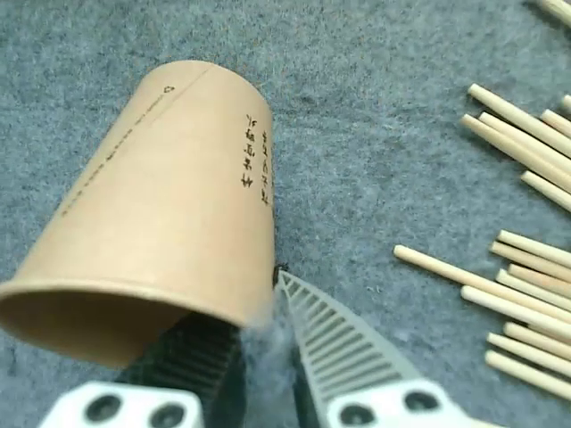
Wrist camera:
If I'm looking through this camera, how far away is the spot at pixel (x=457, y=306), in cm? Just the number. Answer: 17.2
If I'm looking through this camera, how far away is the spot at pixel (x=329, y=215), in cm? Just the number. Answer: 18.7
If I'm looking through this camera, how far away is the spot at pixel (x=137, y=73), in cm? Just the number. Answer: 21.3
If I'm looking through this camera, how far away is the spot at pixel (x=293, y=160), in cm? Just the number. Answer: 19.1
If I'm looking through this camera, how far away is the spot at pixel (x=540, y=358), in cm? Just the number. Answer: 16.0
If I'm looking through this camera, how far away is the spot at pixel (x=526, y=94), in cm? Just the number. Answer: 16.3
